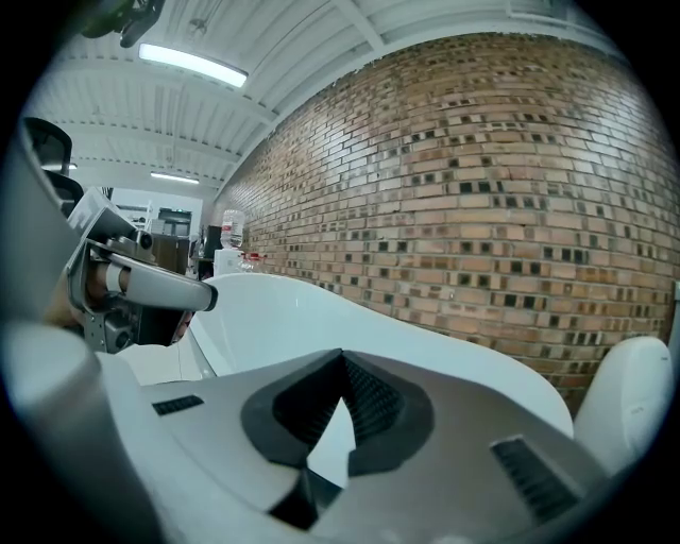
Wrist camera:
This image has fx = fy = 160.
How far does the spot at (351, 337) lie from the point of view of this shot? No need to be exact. approximately 0.73 m
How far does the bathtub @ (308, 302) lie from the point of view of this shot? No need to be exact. approximately 0.90 m
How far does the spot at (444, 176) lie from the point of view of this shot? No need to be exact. approximately 0.53 m
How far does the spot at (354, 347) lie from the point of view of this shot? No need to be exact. approximately 0.71 m
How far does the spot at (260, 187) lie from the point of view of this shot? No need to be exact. approximately 1.62 m
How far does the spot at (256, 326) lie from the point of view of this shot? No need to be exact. approximately 0.73 m
